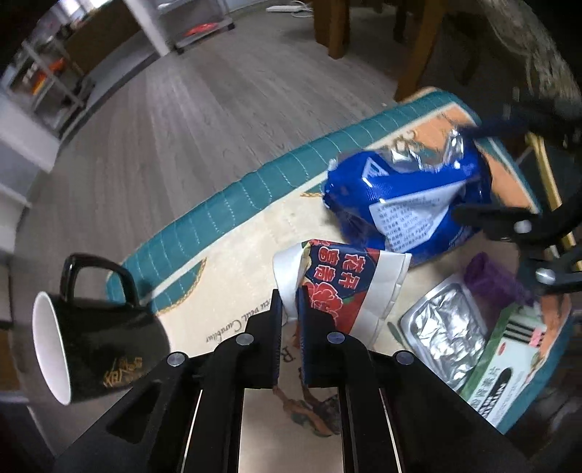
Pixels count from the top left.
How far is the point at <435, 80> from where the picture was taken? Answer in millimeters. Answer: 490mm.
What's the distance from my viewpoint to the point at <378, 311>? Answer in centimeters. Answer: 11.9cm.
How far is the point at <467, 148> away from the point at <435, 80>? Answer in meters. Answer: 0.672m.
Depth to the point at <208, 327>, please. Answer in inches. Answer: 6.7in.
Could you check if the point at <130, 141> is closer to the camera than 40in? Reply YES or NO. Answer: YES.
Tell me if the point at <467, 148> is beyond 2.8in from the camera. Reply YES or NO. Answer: YES.
